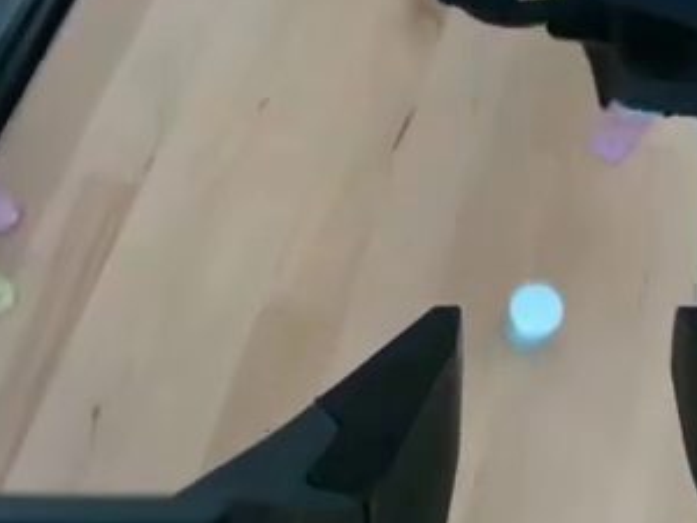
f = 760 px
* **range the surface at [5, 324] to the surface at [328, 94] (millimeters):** 224
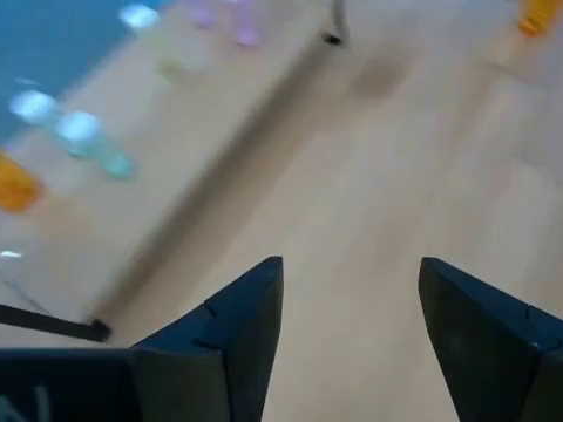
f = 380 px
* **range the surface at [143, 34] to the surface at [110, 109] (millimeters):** 83
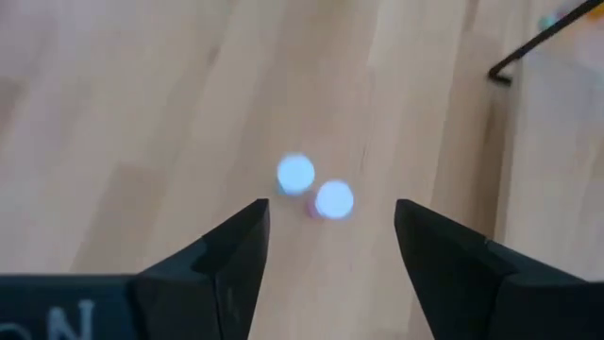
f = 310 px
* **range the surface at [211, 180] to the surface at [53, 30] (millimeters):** 200
